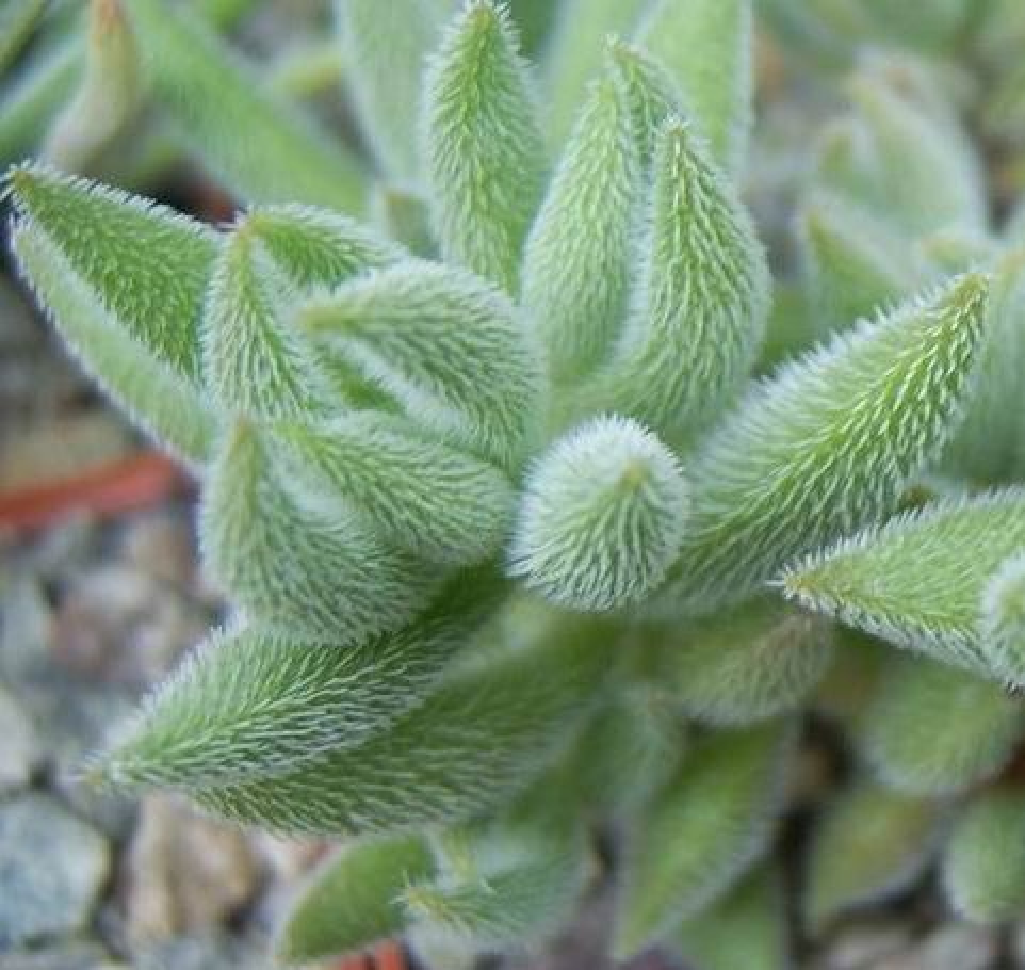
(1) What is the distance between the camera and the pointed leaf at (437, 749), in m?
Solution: about 0.150 meters
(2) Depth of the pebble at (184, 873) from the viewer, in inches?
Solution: about 6.8 inches
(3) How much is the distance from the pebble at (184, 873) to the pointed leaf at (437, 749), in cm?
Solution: about 2.9 centimeters
